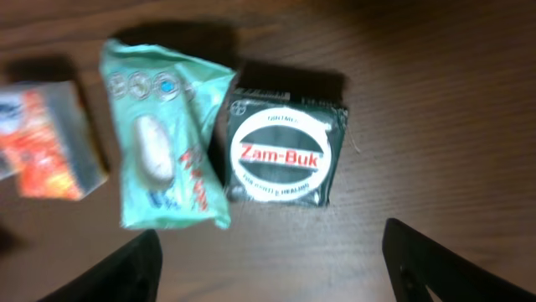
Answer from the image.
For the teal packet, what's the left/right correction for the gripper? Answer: Left 5.1 centimeters
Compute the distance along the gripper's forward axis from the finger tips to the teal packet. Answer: Approximately 6.8 centimeters
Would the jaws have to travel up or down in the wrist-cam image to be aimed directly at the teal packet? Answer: Up
